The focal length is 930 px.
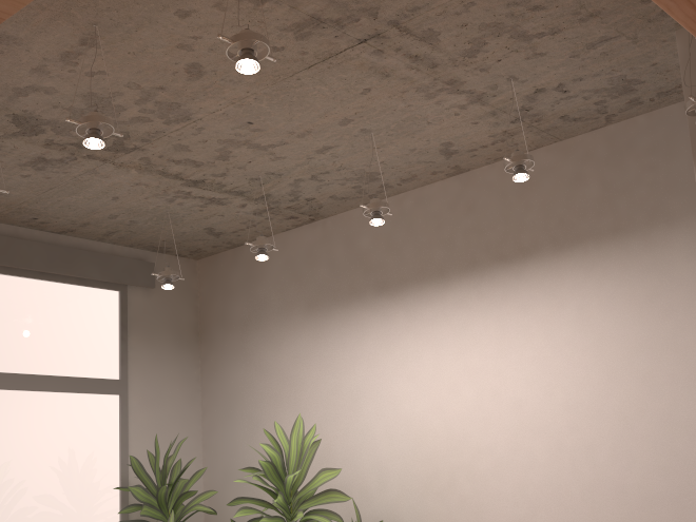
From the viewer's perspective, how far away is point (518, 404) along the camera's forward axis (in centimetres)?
480

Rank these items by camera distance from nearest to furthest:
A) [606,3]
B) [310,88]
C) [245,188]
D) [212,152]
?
[606,3], [310,88], [212,152], [245,188]

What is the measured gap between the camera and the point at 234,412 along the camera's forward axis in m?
6.31

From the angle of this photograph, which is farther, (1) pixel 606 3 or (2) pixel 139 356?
(2) pixel 139 356

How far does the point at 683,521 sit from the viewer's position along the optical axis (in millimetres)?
4106

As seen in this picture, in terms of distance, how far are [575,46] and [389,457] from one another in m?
2.61

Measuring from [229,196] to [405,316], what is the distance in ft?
4.07

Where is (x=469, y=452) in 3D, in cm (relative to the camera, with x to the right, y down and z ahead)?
(66, 104, 496)

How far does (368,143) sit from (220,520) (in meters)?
2.92

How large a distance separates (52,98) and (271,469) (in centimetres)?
208

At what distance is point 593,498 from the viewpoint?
14.5 feet

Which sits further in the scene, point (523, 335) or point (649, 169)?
point (523, 335)

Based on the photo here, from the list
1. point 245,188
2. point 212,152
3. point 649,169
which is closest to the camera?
point 649,169

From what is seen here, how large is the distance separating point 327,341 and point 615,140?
2185 mm

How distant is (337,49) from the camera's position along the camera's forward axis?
3787 millimetres

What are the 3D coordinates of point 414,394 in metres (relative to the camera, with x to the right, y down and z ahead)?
(0.38, 0.77, 5.28)

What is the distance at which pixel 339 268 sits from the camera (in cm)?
584

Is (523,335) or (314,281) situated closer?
(523,335)

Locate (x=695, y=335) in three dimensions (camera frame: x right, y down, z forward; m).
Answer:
(1.61, 0.35, 4.21)

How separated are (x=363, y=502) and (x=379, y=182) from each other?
1.87 m

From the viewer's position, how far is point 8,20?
3485 mm

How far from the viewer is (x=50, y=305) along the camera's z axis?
5.88m

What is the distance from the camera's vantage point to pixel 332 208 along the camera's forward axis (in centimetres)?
580
